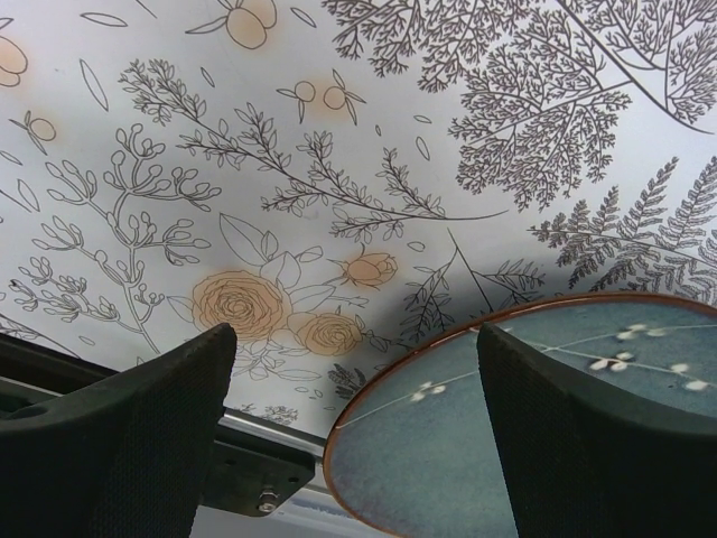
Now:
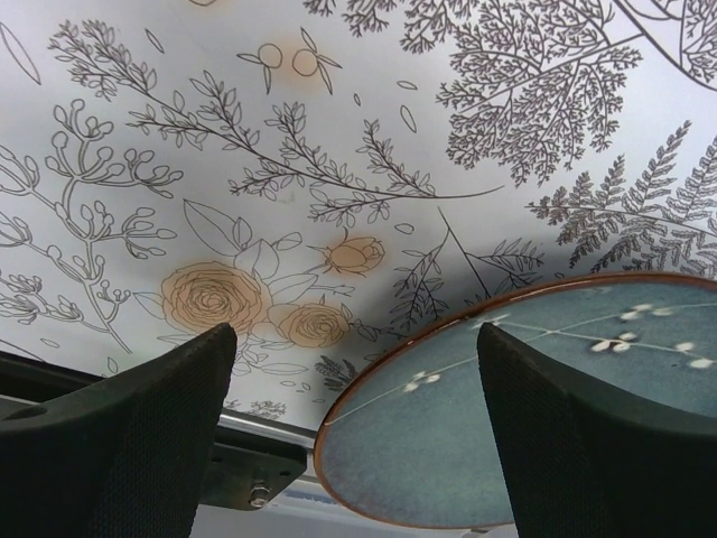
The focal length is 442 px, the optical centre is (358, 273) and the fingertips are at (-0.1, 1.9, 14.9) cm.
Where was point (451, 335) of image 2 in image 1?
[456, 346]
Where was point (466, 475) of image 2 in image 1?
[469, 490]
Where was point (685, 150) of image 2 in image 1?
[673, 183]
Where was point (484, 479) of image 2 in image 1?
[486, 494]
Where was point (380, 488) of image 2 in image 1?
[384, 498]
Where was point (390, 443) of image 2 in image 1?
[396, 452]
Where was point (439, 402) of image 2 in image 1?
[444, 414]
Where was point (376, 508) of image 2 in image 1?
[381, 518]
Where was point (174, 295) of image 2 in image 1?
[203, 300]
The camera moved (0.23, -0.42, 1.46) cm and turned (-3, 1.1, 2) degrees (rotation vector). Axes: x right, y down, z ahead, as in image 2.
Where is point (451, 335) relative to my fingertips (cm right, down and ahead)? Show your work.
Same point in image 1: (456, 346)
Lens distortion: small
With the camera's turn undone = (456, 346) rotated by (3, -1.1, -2) degrees = (449, 319)
Shift in y = 319 - 335 = -16 px
Pixels from centre = 319 - 273 = 46 px
Depth = (focal length × move down - pixels from centre × move ahead) / shift = (442 × (-0.42) - 46 × 1.46) / (-16) = (-185.64 - 67.16) / (-16) = -252.8 / (-16) = 15.8 cm
Right of the camera = (x - centre x) × depth / focal length = (451 - 358) × 15.8 / 442 = 3.3 cm
Down from the camera = (y - centre y) × depth / focal length = (335 - 273) × 15.8 / 442 = 2.2 cm
From the fingertips = (right, down, depth) - fingertips = (3.3, 2.2, 15.8) - (-0.1, 1.9, 14.9) = (3.4, 0.3, 0.9) cm
Would the fingertips close on that exact spot? maybe
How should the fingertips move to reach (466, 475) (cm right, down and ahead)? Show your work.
Same point in image 1: (469, 490)
Lens distortion: small
With the camera's turn undone = (469, 490) rotated by (3, -1.1, -2) degrees = (464, 457)
Shift in y = 457 - 475 = -18 px
Pixels from centre = 457 - 273 = 184 px
Depth = (focal length × move down - pixels from centre × move ahead) / shift = (442 × (-0.42) - 184 × 1.46) / (-18) = (-185.64 - 268.64) / (-18) = -454.28 / (-18) = 25.2 cm
Right of the camera = (x - centre x) × depth / focal length = (466 - 358) × 25.2 / 442 = 6.2 cm
Down from the camera = (y - centre y) × depth / focal length = (475 - 273) × 25.2 / 442 = 11.5 cm
From the fingertips = (right, down, depth) - fingertips = (6.2, 11.5, 25.2) - (-0.1, 1.9, 14.9) = (6.3, 9.6, 10.3) cm
Would the fingertips close on that exact spot? no
